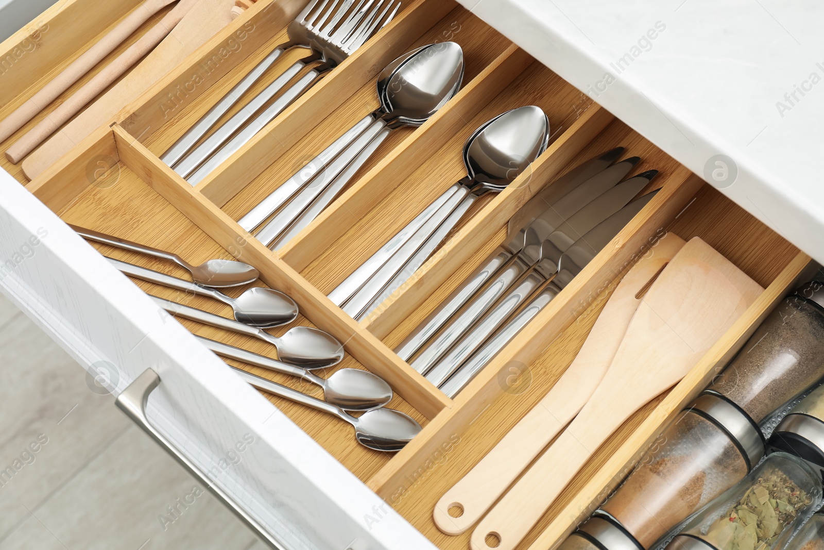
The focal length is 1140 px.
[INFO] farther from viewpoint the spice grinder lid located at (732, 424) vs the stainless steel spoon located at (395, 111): The stainless steel spoon
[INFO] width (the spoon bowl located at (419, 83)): 4 centimeters
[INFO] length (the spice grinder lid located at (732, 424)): 5 centimeters
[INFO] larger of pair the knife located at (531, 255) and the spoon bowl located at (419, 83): The knife
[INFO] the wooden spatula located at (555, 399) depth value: 70 centimeters
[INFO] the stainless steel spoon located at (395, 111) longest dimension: 19 centimeters
